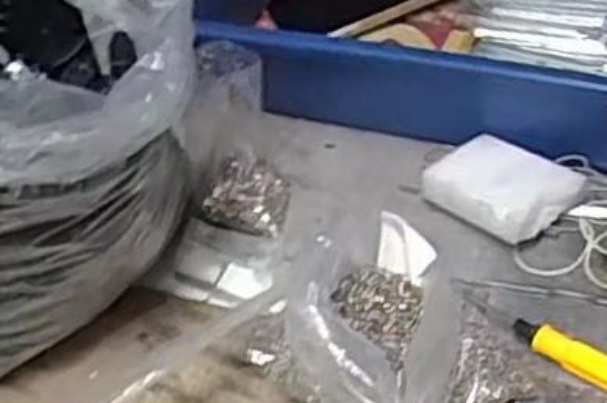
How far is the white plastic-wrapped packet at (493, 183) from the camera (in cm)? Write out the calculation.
Edge pixels: (441, 157), (559, 216)
Actual size ≈ 8.3 cm
Size in the image = sqrt((559 - 441)^2 + (216 - 157)^2) = 132 px
Focal length ≈ 910 px
Depth = focal length * actual size / size in the image = 910 * 8.3 / 132 = 57.2 cm
